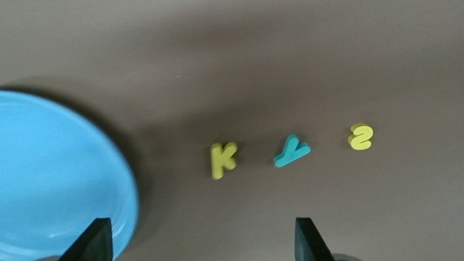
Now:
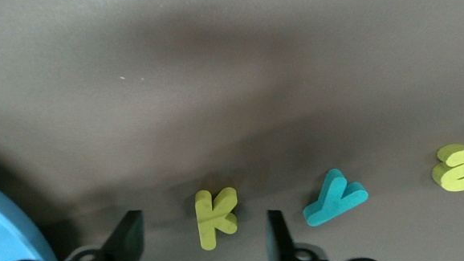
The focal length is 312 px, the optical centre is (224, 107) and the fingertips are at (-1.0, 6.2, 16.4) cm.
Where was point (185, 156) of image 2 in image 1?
[207, 121]
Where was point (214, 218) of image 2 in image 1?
[221, 159]
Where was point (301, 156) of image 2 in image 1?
[273, 125]
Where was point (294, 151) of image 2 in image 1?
[269, 122]
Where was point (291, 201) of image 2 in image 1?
[267, 151]
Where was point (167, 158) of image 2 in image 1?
[195, 118]
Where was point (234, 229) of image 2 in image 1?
[234, 166]
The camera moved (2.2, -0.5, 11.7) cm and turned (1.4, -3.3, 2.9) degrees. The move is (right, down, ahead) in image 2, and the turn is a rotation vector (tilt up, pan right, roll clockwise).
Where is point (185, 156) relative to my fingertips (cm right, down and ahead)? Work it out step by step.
Same point in image 1: (207, 121)
Lens distortion: small
With the camera's turn undone = (207, 121) rotated by (-1.4, 3.3, -2.9) degrees = (226, 129)
Shift in x = 226 − 185 = 41 px
Pixels from centre = 226 − 224 = 2 px
Depth = (focal length × move right − pixels from centre × move ahead) / shift = (312 × 2.2 − 2 × 11.7) / 41 = (686.4 − 23.4) / 41 = 663 / 41 = 16.2 cm
Right of the camera = (x − centre x) × depth / focal length = (185 − 224) × 16.2 / 312 = -2.0 cm
Down from the camera = (y − centre y) × depth / focal length = (156 − 107) × 16.2 / 312 = 2.5 cm
Offset = (right, down, depth) − fingertips = (-2.0, 2.5, 16.2) − (-1.0, 6.2, 16.4) = (-1.0, -3.7, -0.2) cm
Between the fingers? no
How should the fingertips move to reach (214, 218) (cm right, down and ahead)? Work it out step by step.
Same point in image 1: (221, 159)
Lens distortion: small
With the camera's turn undone = (221, 159) rotated by (-1.4, 3.3, -2.9) degrees = (242, 167)
Shift in y = 167 − 218 = -51 px
Pixels from centre = 167 − 107 = 60 px
Depth = (focal length × move down − pixels from centre × move ahead) / shift = (312 × (-0.5) − 60 × 11.7) / (-51) = (-156 − 702) / (-51) = -858 / (-51) = 16.8 cm
Right of the camera = (x − centre x) × depth / focal length = (214 − 224) × 16.8 / 312 = -0.5 cm
Down from the camera = (y − centre y) × depth / focal length = (218 − 107) × 16.8 / 312 = 6.0 cm
Offset = (right, down, depth) − fingertips = (-0.5, 6.0, 16.8) − (-1.0, 6.2, 16.4) = (0.5, -0.2, 0.4) cm
Between the fingers? yes
